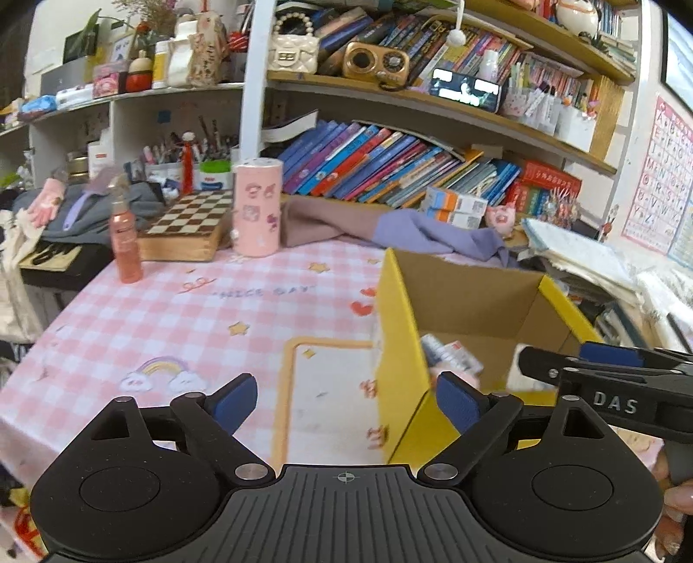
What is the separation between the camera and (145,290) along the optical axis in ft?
1.375

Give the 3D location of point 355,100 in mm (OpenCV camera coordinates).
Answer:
(18, -516, 727)

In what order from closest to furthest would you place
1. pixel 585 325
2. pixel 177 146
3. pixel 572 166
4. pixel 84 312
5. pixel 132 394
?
1. pixel 132 394
2. pixel 585 325
3. pixel 84 312
4. pixel 177 146
5. pixel 572 166

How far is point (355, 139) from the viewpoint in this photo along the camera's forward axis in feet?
2.194

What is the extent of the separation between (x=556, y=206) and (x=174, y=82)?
0.926 m

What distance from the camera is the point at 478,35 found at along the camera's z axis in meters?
0.510

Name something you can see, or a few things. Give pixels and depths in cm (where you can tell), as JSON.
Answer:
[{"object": "orange spray bottle", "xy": [124, 242], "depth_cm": 39.0}, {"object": "pink cup", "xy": [256, 205], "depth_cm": 49.0}, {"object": "purple cloth", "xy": [412, 229], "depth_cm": 64.6}, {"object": "chessboard case", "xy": [186, 225], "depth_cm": 50.7}, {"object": "box", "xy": [390, 312]}]

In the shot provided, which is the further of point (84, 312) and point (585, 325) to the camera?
point (84, 312)

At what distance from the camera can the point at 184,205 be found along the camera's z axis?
592 mm

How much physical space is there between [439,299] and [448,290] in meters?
0.017

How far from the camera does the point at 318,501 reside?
0.051 m

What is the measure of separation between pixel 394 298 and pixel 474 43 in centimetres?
66.4

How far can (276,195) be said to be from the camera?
504 mm

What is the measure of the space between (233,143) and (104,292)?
1.886 ft

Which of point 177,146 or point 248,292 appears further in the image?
point 177,146

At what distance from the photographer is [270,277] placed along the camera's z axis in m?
0.498

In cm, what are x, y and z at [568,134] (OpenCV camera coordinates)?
(51.2, -38.5, 55.1)

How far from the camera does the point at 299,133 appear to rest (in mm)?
621
